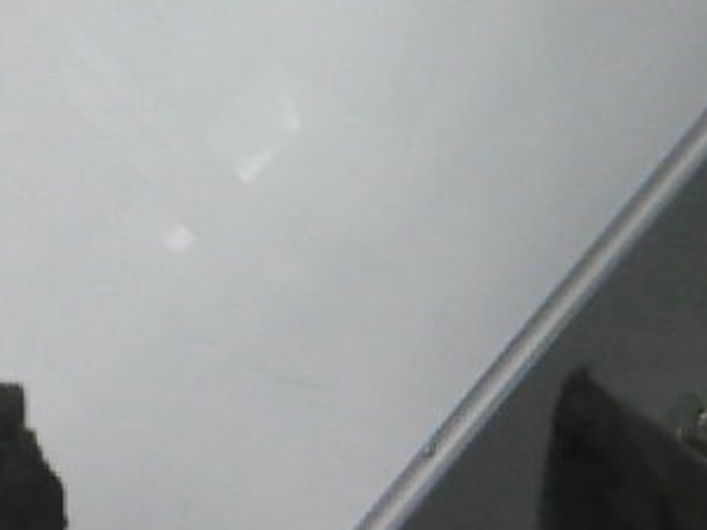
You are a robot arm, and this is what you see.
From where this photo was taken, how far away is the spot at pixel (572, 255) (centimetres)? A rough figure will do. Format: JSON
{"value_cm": 45}

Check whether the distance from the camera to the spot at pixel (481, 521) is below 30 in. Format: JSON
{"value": false}

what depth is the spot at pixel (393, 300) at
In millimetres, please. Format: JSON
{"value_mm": 400}

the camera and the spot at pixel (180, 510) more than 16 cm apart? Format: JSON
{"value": true}

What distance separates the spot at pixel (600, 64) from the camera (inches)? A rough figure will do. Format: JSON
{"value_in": 17}

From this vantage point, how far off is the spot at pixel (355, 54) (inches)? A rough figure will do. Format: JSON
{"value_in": 14}

